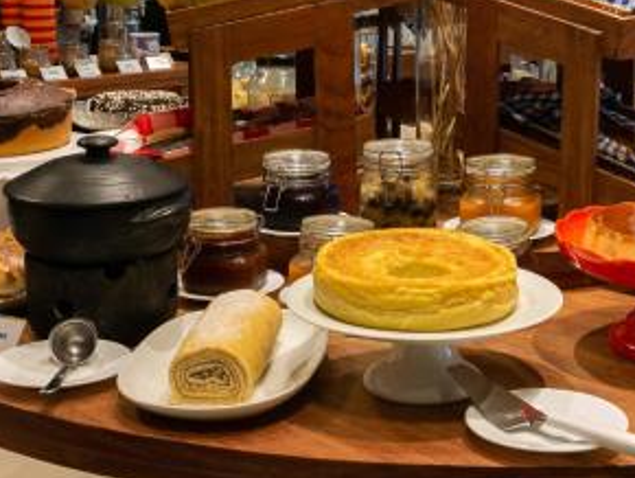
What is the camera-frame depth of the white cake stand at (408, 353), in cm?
125.7
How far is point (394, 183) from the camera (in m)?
1.67
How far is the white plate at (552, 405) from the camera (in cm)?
115.6
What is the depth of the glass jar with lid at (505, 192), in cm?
167.9
